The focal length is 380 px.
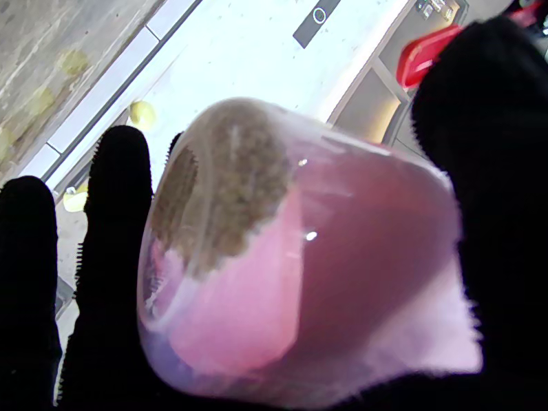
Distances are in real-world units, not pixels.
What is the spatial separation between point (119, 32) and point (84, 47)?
8.9cm

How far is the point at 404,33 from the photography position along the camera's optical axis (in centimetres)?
86.8

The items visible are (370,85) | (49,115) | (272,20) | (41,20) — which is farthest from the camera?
(370,85)

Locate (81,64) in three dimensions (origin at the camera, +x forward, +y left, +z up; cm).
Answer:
(34.1, 18.9, 14.0)

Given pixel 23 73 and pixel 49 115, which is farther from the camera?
pixel 49 115

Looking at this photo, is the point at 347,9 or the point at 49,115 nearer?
the point at 49,115

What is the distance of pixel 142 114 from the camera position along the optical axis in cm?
54.9

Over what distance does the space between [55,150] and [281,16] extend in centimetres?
46.8

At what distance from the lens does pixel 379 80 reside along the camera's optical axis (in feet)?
2.705

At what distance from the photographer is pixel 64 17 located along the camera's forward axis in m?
0.229

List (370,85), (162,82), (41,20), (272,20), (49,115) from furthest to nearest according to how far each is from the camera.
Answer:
(370,85) → (272,20) → (162,82) → (49,115) → (41,20)

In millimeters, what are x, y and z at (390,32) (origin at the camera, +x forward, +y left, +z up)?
(845, -241, 368)

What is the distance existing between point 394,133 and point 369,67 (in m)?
0.143

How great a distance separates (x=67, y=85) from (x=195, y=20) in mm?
321

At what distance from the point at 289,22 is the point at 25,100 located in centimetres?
55.1

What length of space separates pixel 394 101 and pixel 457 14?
12.72 inches

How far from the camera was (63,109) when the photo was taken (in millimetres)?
402

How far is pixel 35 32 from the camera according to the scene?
0.204 metres

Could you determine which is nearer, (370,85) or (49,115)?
(49,115)

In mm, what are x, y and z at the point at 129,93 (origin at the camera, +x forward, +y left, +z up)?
(536, 217, 169)

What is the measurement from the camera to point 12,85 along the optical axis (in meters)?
0.223

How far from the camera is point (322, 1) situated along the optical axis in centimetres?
74.6

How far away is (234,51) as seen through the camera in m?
0.638
